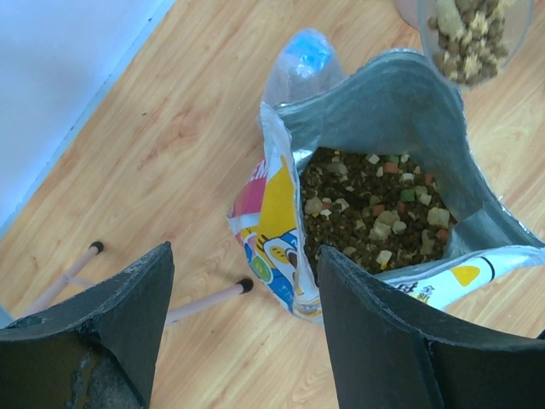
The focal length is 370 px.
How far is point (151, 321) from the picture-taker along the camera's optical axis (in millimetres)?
111

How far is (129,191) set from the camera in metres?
0.579

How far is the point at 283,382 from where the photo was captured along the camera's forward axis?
519mm

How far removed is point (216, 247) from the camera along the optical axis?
54.9cm

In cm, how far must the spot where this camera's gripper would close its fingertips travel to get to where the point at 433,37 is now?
15.6

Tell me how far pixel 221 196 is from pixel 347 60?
0.269m

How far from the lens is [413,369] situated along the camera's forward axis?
0.066 m

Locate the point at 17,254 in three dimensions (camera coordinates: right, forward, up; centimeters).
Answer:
(-44.1, 60.4, -8.6)

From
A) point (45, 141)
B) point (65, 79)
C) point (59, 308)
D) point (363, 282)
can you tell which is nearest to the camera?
point (59, 308)

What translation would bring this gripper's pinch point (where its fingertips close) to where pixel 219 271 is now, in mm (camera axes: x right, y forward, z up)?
(-69, 398, -81)

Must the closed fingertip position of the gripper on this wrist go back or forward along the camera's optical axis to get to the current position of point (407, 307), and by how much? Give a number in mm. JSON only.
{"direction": "back", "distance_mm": 59}

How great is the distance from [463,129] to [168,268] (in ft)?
0.733

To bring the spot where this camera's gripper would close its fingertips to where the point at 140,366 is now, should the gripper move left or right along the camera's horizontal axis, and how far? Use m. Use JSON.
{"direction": "left", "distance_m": 0.026}

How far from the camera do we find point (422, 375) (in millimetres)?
63

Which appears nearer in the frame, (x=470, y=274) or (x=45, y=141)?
(x=470, y=274)

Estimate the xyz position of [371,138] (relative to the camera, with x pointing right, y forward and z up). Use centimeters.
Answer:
(9.6, 36.6, 6.4)

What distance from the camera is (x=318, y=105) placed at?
0.890ft

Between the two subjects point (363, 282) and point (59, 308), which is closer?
point (59, 308)

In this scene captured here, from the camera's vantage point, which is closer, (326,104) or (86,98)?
(326,104)

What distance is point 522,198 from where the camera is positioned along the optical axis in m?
0.491

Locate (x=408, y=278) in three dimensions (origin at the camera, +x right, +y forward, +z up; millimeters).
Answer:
(85, 237, -46)

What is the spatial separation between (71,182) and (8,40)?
0.232m

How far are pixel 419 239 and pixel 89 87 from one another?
1.794 feet

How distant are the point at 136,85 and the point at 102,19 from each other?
0.345 ft

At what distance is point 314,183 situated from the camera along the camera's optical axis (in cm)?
43.0

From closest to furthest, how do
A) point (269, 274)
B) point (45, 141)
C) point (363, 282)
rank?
point (363, 282) < point (269, 274) < point (45, 141)

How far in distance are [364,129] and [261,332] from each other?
1.077ft
